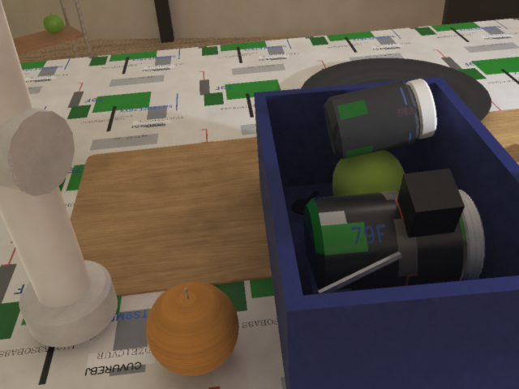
The jar at (382,234) is how far from the camera (m)? Number only.

0.414

I need to know: is the key at (301,203) over 1.2 metres from the camera? Yes or no?

No

What depth would a depth sensor at the camera report for the cube at (430,203) (m)? Number only.

0.386

Distance from the cube at (430,203) to the jar at (382,234) (m)? Number only.

0.048

Of the spot at (254,326) and the spot at (280,129), which sits deeper in the scene?

spot at (280,129)

What's the z-distance of the spot at (281,196) from the camera (m)? Number only.

0.399

